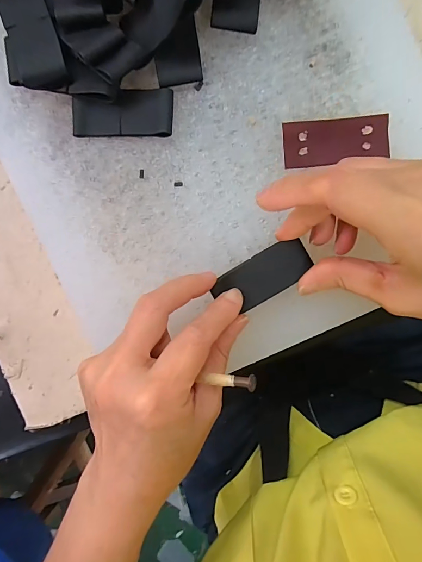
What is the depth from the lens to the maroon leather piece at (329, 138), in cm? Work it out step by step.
Opposite edges: (283, 146), (389, 136)
Physical span across the line of sight ~ 6.3 cm
Apparent span = sqrt((389 - 283)**2 + (146 - 136)**2) = 106 px
Focal length ~ 340 px
Distance = focal length * physical span / apparent span = 340 * 6.3 / 106 = 20.2 cm
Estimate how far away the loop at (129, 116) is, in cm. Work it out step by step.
Opposite edges: (72, 110), (173, 110)
Physical span across the line of sight ~ 6.2 cm
Apparent span = 173 - 72 = 101 px
Distance = focal length * physical span / apparent span = 340 * 6.2 / 101 = 20.9 cm
